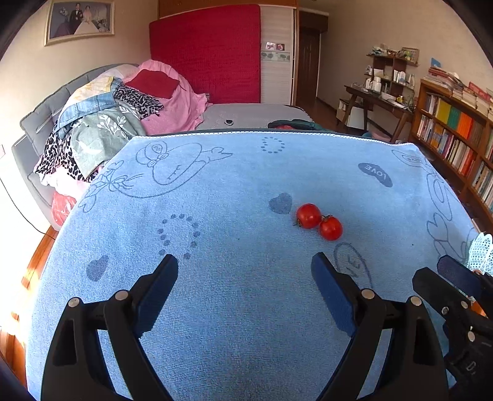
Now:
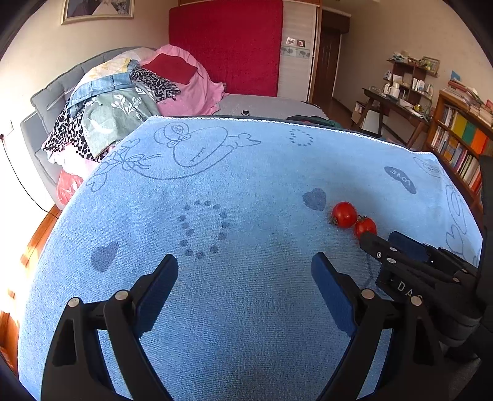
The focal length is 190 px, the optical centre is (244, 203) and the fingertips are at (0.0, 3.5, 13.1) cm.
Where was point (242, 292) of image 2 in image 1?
[211, 292]
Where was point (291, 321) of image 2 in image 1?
[256, 316]
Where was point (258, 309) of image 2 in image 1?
[224, 306]
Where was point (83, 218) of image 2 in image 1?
[77, 236]
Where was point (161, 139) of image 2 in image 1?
[142, 160]
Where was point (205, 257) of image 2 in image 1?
[179, 263]
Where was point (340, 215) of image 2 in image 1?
[304, 216]
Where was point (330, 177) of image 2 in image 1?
[298, 180]
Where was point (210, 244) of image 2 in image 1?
[184, 252]
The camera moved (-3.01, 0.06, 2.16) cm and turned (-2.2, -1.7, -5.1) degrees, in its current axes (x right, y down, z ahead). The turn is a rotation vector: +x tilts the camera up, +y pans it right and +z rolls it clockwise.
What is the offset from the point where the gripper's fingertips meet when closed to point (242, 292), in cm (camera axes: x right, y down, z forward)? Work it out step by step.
Same point in image 1: (211, 292)
Lens distortion: too large to triangulate
Estimated depth ≈ 13.8 cm
Right of the camera ≈ -0.2 cm
Down from the camera ≈ 7.0 cm
Offset = (right, down, depth) - fingertips = (-0.2, 7.0, 13.8) - (0.0, 3.5, 13.1) = (-0.2, 3.5, 0.7) cm
Is that point where the fingertips would close? no
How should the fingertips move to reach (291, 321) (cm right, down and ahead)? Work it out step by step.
Same point in image 1: (256, 316)
Lens distortion: too large to triangulate
Estimated depth ≈ 12.2 cm
Right of the camera ≈ 3.6 cm
Down from the camera ≈ 9.0 cm
Offset = (right, down, depth) - fingertips = (3.6, 9.0, 12.2) - (0.0, 3.5, 13.1) = (3.6, 5.5, -0.9) cm
Is that point where the fingertips would close? no
